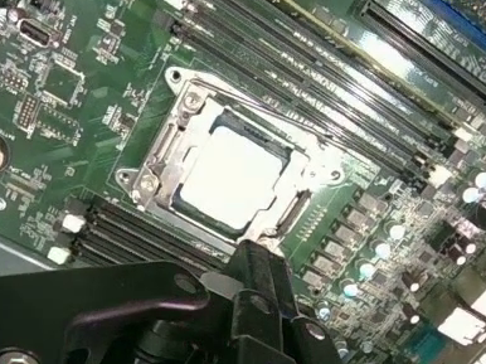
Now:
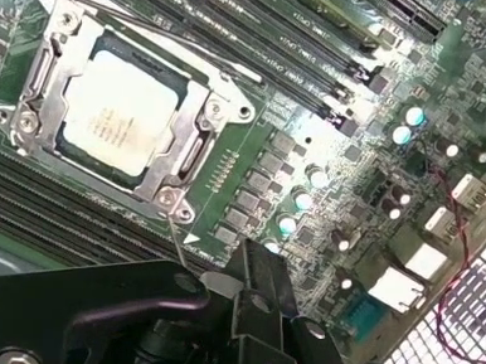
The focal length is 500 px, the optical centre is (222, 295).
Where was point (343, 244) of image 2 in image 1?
[414, 286]
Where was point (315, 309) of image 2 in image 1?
[382, 339]
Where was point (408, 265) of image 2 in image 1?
[473, 305]
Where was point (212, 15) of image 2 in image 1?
[314, 96]
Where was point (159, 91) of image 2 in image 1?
[266, 158]
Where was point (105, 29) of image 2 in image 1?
[224, 108]
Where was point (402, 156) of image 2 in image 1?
[468, 211]
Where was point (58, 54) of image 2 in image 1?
[182, 128]
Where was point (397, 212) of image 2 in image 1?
[463, 259]
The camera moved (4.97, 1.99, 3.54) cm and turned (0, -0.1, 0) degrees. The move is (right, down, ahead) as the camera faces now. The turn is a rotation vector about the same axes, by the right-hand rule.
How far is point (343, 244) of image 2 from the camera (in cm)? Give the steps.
Same point in image 1: (414, 286)
Lens distortion: small
Corrected for the turn = (414, 286) rotated by (0, 0.1, 0) degrees = (415, 286)
Disparity in x = 415 - 343 = 72 px
Pixels from centre = 415 - 222 = 193 px
Depth = (focal length · move right - pixels from centre · move ahead) / disparity = (500 · 4.97 - 193 · 3.54) / 72 = (2485 - 683.22) / 72 = 1801.78 / 72 = 25.0 cm
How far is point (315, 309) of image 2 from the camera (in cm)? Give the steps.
Same point in image 1: (382, 339)
Lens distortion: small
Corrected for the turn = (382, 339) rotated by (0, 0.1, 0) degrees = (383, 339)
Disparity in x = 383 - 315 = 68 px
Pixels from centre = 383 - 222 = 161 px
Depth = (focal length · move right - pixels from centre · move ahead) / disparity = (500 · 4.97 - 161 · 3.54) / 68 = (2485 - 569.94) / 68 = 1915.06 / 68 = 28.2 cm
